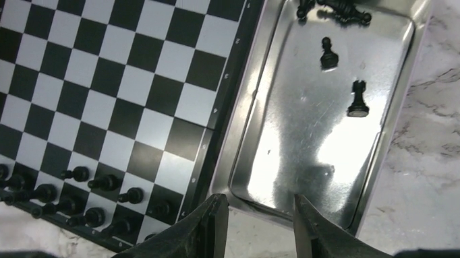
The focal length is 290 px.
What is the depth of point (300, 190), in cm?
25.8
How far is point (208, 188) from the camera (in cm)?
26.9
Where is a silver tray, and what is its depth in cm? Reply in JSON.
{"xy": [302, 149], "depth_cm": 25.7}
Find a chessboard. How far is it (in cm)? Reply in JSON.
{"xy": [111, 75], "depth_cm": 27.7}
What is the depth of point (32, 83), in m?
0.295
